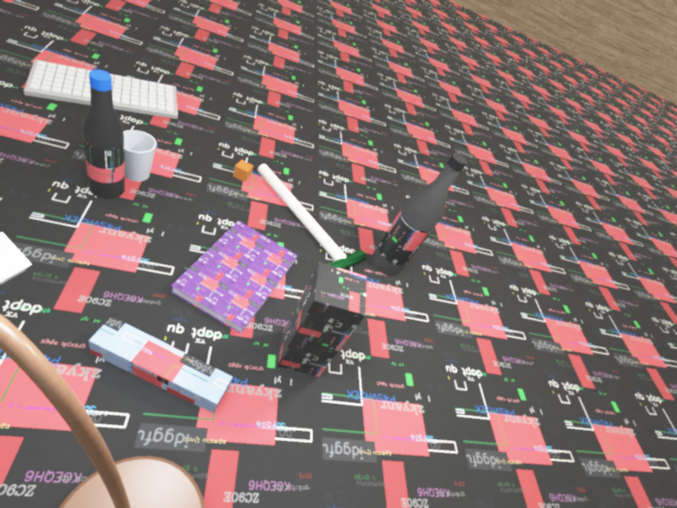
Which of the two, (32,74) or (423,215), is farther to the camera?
(32,74)

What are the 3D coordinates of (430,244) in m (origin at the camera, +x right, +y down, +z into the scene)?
(0.235, -0.025, 1.024)

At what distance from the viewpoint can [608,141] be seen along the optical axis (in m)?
2.217

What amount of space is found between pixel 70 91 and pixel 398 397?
0.944 metres

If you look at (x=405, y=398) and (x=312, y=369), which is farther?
(x=405, y=398)

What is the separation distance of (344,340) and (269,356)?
6.00 inches

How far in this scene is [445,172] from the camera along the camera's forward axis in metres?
0.723

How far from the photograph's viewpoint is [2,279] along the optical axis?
243 mm

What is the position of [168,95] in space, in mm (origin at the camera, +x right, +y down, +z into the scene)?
(-426, -398, 1003)

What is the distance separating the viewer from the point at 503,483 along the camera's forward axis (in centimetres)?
67.0

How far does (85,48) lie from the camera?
1.032 m

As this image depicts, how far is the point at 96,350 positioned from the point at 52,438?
0.375 feet

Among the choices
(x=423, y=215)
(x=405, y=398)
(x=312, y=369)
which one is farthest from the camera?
(x=423, y=215)

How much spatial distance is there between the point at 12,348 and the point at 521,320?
97.7cm

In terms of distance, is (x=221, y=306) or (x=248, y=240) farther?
(x=248, y=240)

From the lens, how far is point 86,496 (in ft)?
1.494

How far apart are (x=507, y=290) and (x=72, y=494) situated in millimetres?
938

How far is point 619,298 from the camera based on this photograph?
118.6cm

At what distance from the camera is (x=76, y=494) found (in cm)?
45.4

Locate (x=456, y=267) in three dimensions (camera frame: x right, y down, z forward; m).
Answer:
(0.295, 0.035, 1.000)

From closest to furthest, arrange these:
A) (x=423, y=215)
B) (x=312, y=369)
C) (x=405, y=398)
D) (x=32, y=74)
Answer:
(x=312, y=369), (x=405, y=398), (x=423, y=215), (x=32, y=74)

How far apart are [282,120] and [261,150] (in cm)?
17.5

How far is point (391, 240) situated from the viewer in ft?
2.741
